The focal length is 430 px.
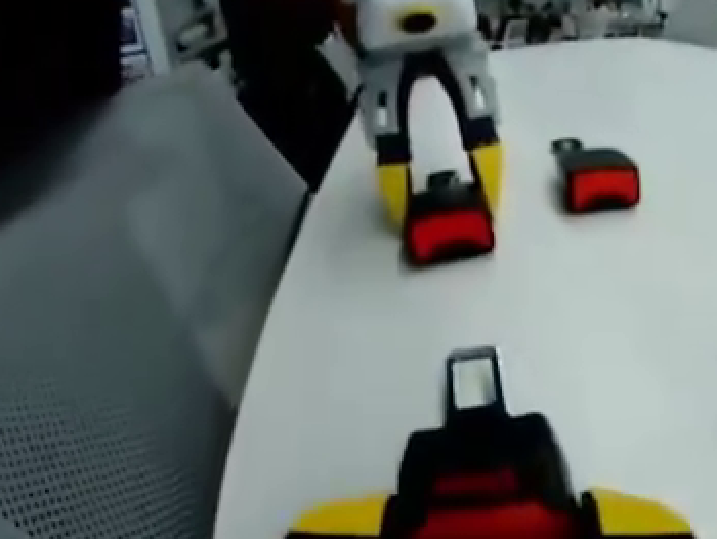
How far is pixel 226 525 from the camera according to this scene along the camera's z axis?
0.143 meters

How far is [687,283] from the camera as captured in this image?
0.164 metres

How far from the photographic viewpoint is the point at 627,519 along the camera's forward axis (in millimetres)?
71

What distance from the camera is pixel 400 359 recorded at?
19.1cm

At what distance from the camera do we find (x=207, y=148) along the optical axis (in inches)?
13.56

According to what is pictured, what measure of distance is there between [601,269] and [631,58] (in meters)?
1.008

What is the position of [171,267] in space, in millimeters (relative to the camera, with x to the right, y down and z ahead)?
(-118, -4, 252)

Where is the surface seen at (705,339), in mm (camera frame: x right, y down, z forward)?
(140, 27, 133)

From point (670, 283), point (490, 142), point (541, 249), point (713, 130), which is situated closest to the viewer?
point (670, 283)

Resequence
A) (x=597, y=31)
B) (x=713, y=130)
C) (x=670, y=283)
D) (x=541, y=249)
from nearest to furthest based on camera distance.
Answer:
(x=670, y=283) → (x=541, y=249) → (x=713, y=130) → (x=597, y=31)

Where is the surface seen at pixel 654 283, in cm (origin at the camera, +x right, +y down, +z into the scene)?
(14.1, 0.5, 17.3)

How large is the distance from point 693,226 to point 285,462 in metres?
0.253

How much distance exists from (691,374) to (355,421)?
0.444ft

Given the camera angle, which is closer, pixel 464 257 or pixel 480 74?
pixel 464 257

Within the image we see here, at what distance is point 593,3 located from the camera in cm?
443.4

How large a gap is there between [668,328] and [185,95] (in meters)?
0.397

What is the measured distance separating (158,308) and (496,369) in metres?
0.183

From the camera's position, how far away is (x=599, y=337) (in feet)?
0.523

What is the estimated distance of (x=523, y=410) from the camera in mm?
143

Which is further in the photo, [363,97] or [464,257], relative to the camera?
[363,97]

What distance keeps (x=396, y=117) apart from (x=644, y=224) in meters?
0.177

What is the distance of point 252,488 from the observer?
15.5cm

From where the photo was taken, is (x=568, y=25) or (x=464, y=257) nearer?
(x=464, y=257)
